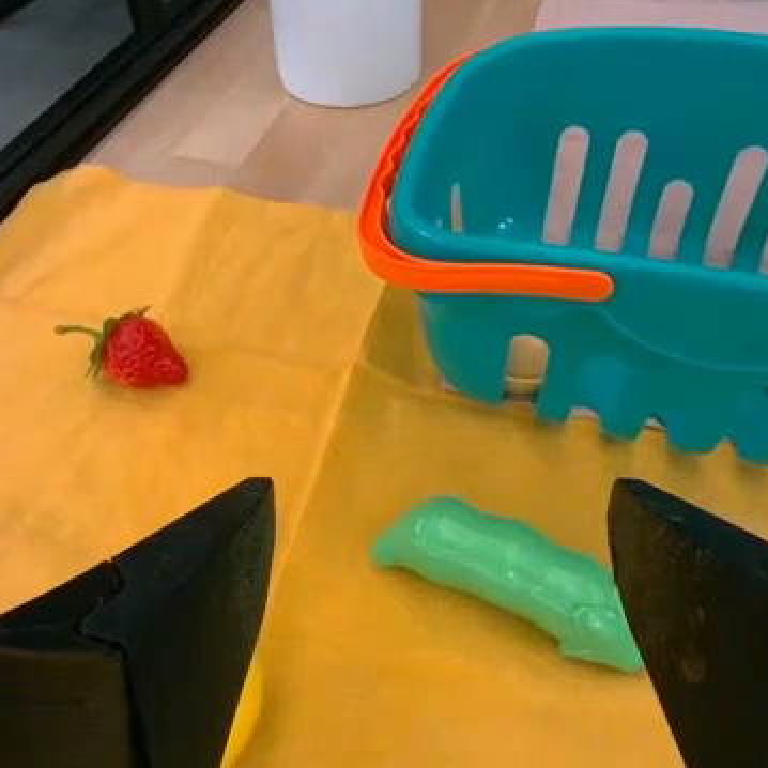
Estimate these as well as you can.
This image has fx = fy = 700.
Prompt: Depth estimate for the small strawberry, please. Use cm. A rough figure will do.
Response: 28 centimeters

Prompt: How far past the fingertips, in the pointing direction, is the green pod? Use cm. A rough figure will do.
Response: 8 centimeters

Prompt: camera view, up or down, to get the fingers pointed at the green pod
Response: down

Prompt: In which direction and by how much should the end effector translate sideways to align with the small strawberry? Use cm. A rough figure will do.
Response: left by 11 centimeters

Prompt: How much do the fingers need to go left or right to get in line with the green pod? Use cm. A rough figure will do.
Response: right by 3 centimeters

